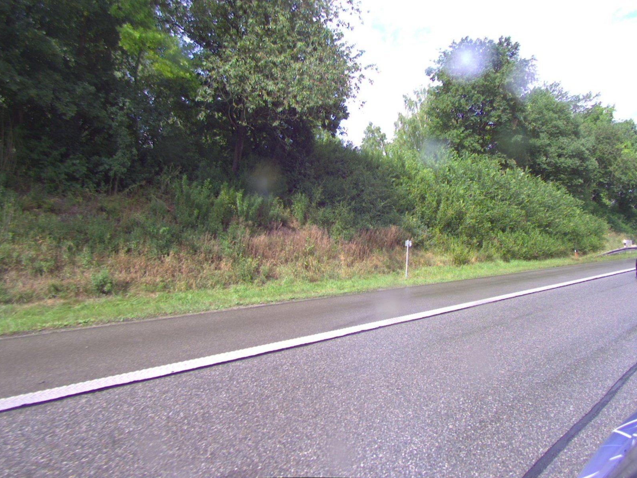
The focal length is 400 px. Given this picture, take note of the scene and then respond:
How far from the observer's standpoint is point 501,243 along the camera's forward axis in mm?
23764

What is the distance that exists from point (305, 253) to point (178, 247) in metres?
4.65

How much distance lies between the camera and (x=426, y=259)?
18631 millimetres

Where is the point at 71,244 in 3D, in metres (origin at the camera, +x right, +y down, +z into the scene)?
(-6.23, 0.13, 9.82)

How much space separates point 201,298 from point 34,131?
870cm

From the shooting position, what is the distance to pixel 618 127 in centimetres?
4538

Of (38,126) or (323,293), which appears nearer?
(323,293)

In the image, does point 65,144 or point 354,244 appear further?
point 354,244

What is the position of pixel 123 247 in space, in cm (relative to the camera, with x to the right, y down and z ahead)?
(-529, 21, 1057)

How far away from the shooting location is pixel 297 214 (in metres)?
16.9

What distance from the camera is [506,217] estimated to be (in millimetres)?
25234

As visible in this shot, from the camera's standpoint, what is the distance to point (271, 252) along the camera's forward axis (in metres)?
13.8

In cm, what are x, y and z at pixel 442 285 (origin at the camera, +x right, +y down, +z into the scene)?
(369, 133, 1194)

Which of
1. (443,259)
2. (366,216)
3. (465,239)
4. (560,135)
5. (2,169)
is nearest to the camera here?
(2,169)

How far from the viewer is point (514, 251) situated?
80.7 ft

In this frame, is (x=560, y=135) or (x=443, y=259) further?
(x=560, y=135)

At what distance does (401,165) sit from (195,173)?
1369 cm

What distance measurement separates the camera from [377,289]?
11.0 m

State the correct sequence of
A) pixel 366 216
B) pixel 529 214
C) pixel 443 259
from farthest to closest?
pixel 529 214, pixel 443 259, pixel 366 216

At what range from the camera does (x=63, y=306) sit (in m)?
8.37

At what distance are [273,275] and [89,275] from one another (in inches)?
209

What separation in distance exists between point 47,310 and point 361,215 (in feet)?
43.2

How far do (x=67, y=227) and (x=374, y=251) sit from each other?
37.1ft
